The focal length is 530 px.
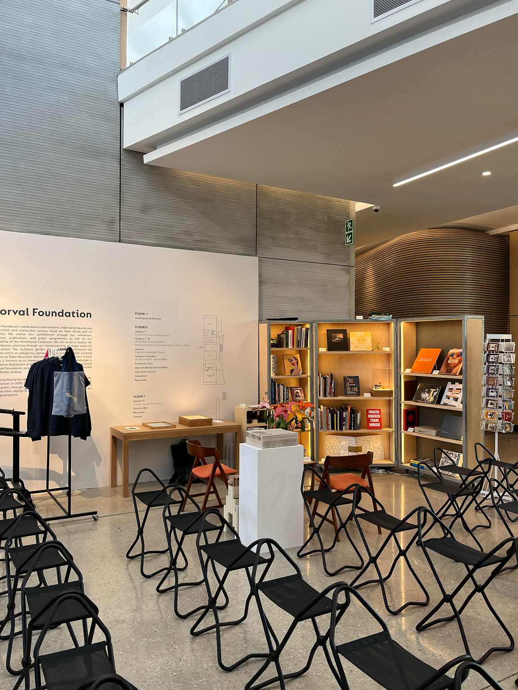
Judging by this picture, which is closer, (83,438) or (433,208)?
(83,438)

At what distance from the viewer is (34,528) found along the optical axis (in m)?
3.26

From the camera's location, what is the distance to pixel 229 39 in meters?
5.11

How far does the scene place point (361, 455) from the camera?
480 cm

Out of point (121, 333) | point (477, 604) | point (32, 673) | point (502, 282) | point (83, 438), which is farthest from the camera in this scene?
point (502, 282)

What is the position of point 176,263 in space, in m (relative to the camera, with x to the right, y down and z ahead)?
(-1.09, -1.08, 7.00)

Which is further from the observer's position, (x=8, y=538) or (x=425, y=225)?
(x=425, y=225)

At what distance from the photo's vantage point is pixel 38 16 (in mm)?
6177

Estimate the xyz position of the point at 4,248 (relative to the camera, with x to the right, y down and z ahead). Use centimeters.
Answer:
(-282, -107, 589)

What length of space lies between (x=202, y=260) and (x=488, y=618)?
5309mm

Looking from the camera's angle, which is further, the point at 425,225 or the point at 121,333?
the point at 425,225

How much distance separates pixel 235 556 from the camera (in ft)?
10.1

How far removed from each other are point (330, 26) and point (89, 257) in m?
3.68

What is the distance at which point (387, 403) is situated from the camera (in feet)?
25.2

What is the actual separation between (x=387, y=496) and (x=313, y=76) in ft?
14.6

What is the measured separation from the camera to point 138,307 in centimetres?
672

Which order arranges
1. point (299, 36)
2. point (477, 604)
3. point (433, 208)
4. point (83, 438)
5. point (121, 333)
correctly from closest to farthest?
point (477, 604)
point (299, 36)
point (83, 438)
point (121, 333)
point (433, 208)

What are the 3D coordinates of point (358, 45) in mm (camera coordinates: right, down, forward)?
(784, -2354, 4159)

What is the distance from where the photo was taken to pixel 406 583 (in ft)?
12.6

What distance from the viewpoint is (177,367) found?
22.9 ft

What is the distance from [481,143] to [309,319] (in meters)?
3.47

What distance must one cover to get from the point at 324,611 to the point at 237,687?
67 centimetres

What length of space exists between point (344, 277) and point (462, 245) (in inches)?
170
